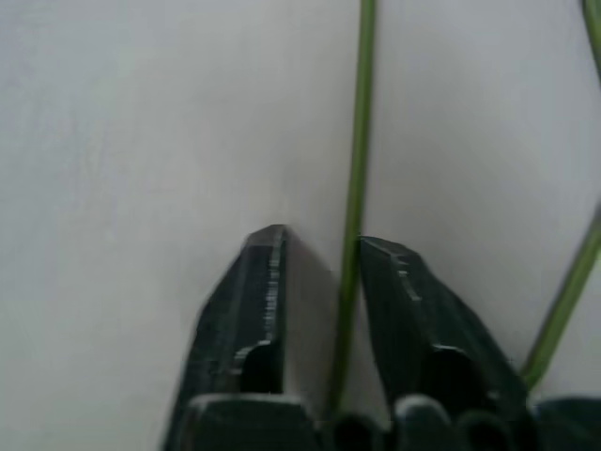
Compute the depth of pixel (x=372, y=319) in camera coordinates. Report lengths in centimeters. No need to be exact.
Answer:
8 cm
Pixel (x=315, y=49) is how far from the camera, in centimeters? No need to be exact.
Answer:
11 cm
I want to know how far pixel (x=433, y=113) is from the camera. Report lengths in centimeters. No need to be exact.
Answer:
11 cm
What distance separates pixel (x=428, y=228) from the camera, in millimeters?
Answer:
107 mm
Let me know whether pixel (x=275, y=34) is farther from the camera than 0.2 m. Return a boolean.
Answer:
false
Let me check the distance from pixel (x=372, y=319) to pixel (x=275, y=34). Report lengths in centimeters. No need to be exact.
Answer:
8 cm
